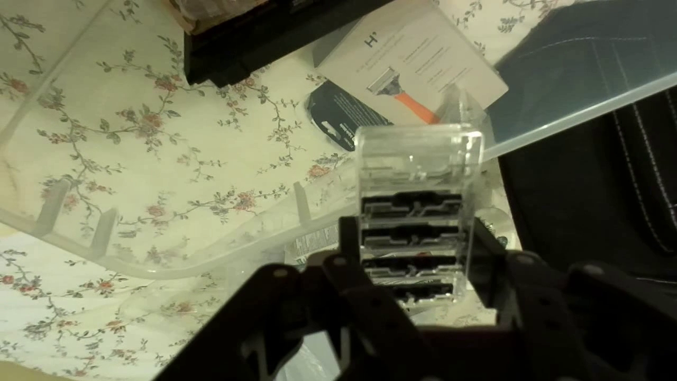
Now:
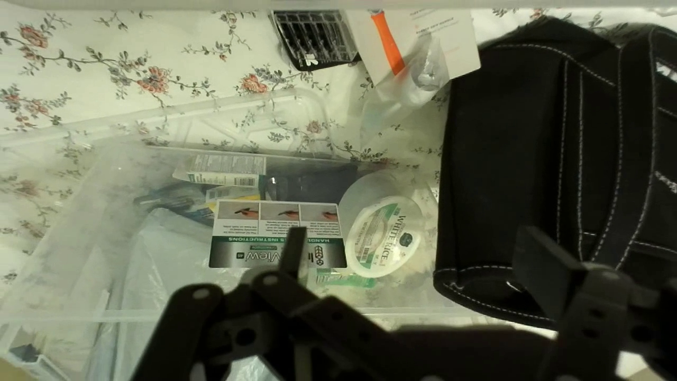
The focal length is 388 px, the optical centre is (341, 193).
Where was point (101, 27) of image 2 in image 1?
[194, 184]
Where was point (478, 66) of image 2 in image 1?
[505, 90]
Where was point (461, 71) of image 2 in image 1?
[491, 99]
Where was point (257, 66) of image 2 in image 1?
[316, 158]
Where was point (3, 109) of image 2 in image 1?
[151, 263]
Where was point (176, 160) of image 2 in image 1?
[281, 248]
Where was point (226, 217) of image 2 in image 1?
hidden
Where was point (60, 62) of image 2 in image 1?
[175, 219]
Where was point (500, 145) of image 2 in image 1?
[555, 155]
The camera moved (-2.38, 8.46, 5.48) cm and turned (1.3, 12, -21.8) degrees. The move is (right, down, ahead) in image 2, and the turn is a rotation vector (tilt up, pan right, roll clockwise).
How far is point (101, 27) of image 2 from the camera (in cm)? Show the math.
In image 1: (194, 184)
Lens distortion: small
Without the rotation = (194, 184) rotated by (-1.3, -12, 21.8) degrees = (108, 116)
Shift in y = 116 - 27 = 89 px
Pixels from centre = 116 - 193 = -77 px
Depth = (focal length * move down - pixels from centre * move ahead) / shift = (388 * 8.46 - (-77) * 5.48) / 89 = (3282.48 - (-421.96)) / 89 = 3704.44 / 89 = 41.6 cm
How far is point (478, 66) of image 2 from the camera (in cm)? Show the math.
In image 1: (505, 90)
Lens distortion: small
Without the rotation = (505, 90) rotated by (-1.3, -12, 21.8) degrees = (439, 155)
Shift in y = 155 - 66 = 89 px
Pixels from centre = 155 - 193 = -38 px
Depth = (focal length * move down - pixels from centre * move ahead) / shift = (388 * 8.46 - (-38) * 5.48) / 89 = (3282.48 - (-208.24)) / 89 = 3490.72 / 89 = 39.2 cm
